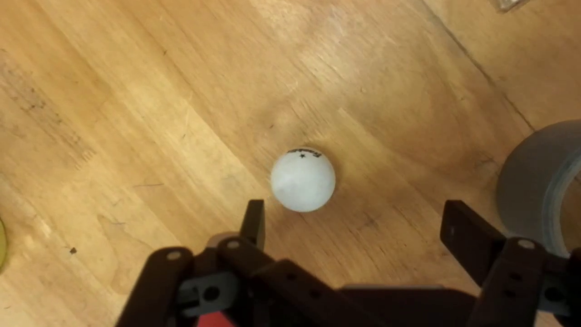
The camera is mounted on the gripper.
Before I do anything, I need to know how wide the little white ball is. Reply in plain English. The span of the little white ball from edge to edge is 3.9 cm.
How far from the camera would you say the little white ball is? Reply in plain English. The little white ball has a depth from the camera of 19.0 cm.
